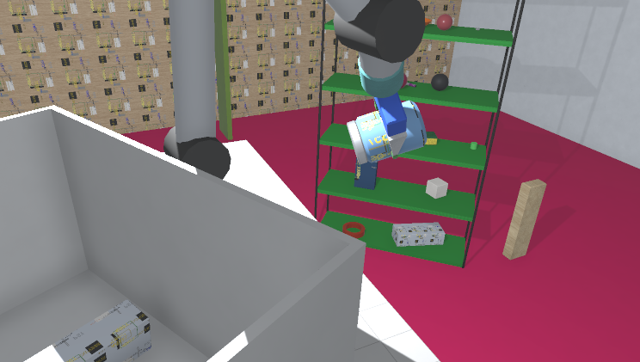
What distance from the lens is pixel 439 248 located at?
2.13 m

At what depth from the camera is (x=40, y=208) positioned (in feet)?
1.75

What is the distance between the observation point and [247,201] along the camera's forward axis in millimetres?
360

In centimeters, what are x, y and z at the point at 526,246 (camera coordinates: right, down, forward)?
(90.4, 28.7, 211.2)

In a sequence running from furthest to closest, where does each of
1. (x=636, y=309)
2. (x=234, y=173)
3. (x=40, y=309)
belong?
(x=636, y=309)
(x=234, y=173)
(x=40, y=309)

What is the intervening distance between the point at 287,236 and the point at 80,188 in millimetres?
313

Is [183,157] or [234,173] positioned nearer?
[183,157]

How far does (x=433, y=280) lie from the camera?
6.439ft

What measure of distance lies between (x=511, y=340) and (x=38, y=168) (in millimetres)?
1639

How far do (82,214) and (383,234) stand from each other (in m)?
1.76

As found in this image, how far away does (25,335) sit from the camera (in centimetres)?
50.8

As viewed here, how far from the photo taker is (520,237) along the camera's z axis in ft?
6.76

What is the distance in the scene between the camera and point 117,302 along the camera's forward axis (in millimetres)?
559

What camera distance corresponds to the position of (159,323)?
0.53 metres

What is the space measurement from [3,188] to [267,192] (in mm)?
399

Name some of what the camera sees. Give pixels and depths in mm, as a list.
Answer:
- jar (376, 138): 735 mm

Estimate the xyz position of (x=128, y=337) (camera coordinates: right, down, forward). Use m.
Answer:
(-0.187, 0.153, 0.464)

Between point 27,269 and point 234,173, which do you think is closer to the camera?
point 27,269
